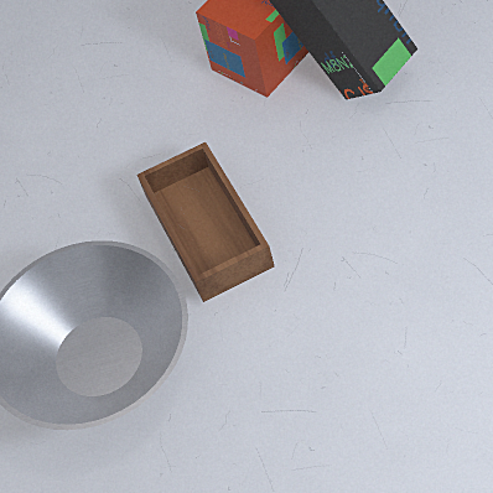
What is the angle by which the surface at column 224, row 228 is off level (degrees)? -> approximately 0°
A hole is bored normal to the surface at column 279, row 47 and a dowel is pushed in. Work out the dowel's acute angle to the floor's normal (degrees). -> approximately 90°
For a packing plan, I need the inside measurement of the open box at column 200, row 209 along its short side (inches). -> approximately 1.6 inches
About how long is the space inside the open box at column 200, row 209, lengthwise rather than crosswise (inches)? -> approximately 3.2 inches
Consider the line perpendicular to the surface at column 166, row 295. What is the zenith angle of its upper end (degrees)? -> approximately 48°
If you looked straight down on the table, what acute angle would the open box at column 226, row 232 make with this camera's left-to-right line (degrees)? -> approximately 64°
